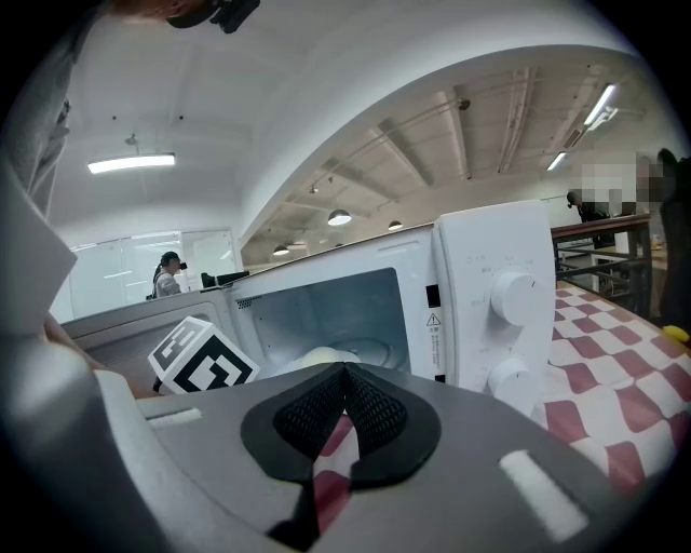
> Is pixel (460, 196) less than 88 in out from the lens?
No
> what is the distance from camera to pixel (271, 172) minus the distance to pixel (381, 302)
Use inches. Just the number.
55.8
> how far pixel (268, 319) from pixel (240, 268)
Use inches. Just the number.
128.0
